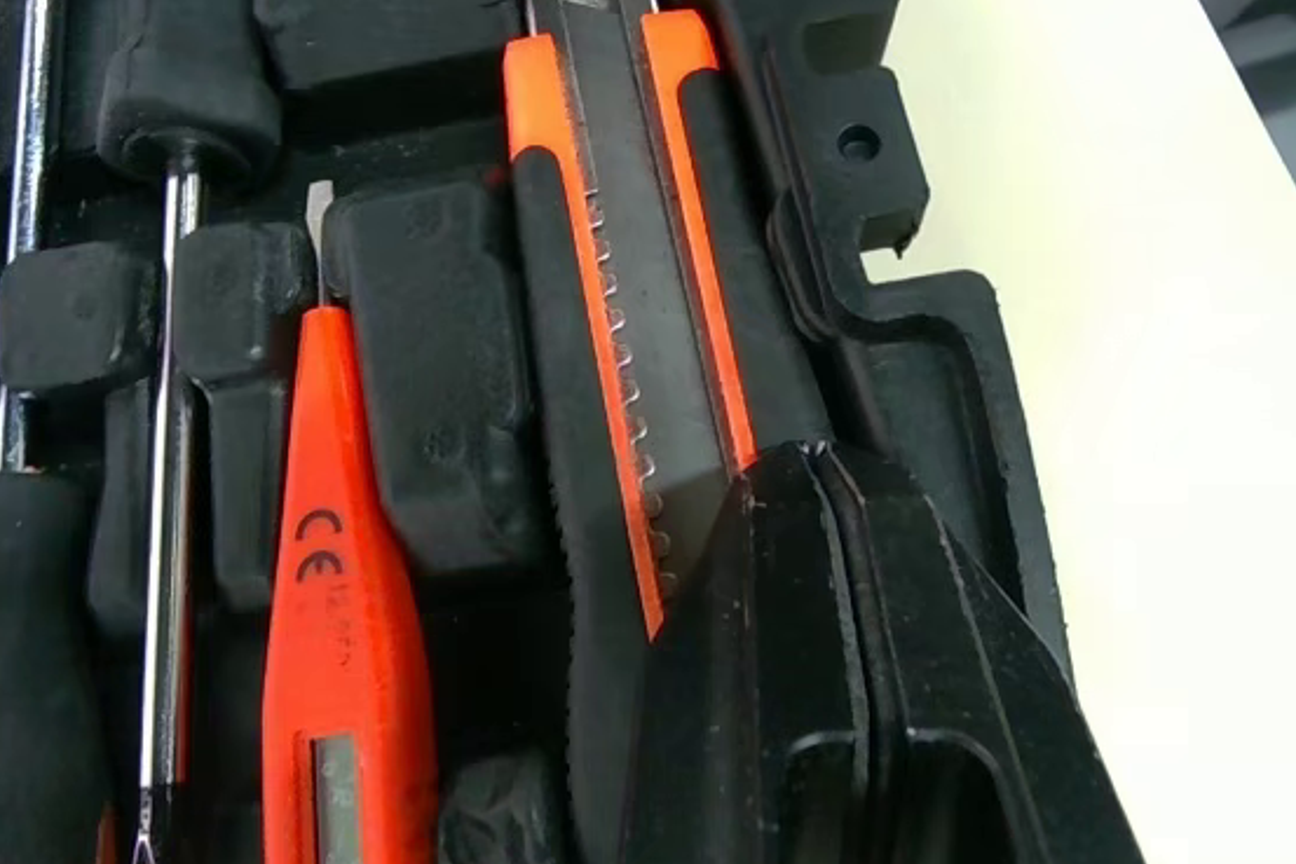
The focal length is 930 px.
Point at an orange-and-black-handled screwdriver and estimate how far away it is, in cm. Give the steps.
Position in the image: (350, 748)
Opposite edges: (270, 642), (420, 639)
Apparent size = √((420 - 270)² + (642 - 639)²) = 150 px
Actual size ≈ 1.5 cm
Distance = focal length · actual size / apparent size = 930 · 1.5 / 150 = 9.3 cm
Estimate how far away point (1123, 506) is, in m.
0.12
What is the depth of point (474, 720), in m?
0.11
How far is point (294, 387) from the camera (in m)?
0.11
